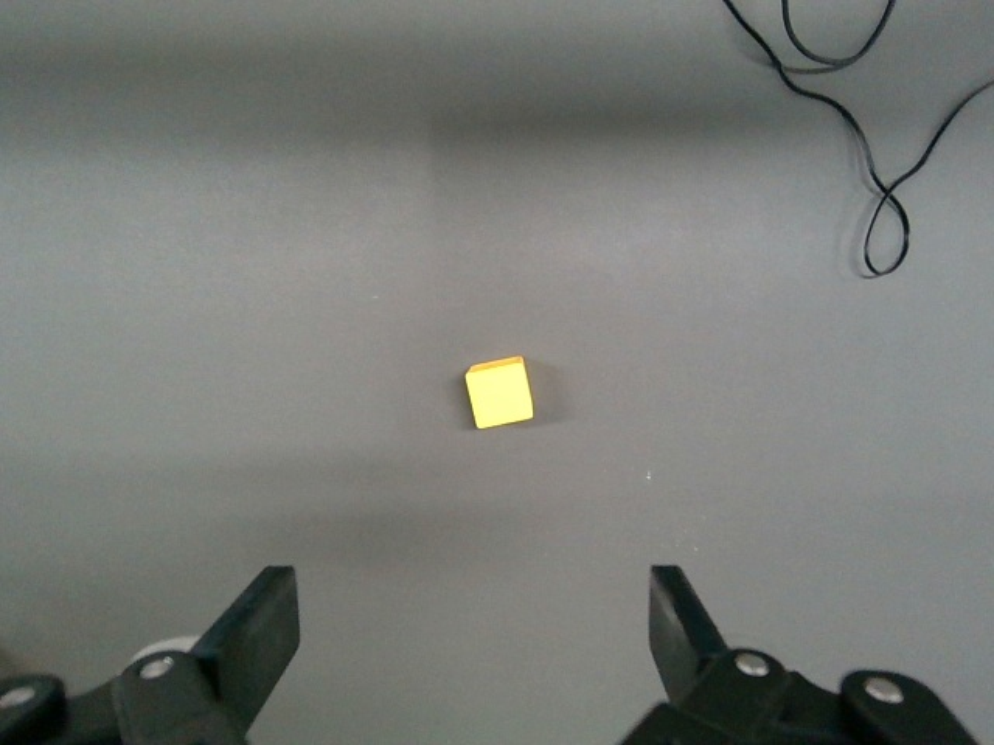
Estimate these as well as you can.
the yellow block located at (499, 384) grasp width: 0.051 m
